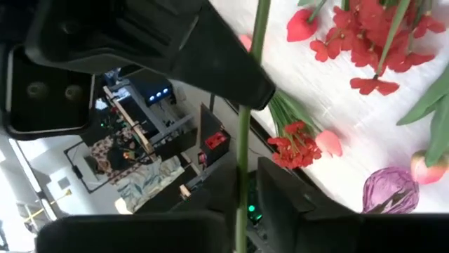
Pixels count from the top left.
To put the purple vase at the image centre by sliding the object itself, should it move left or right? left
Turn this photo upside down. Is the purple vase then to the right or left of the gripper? left
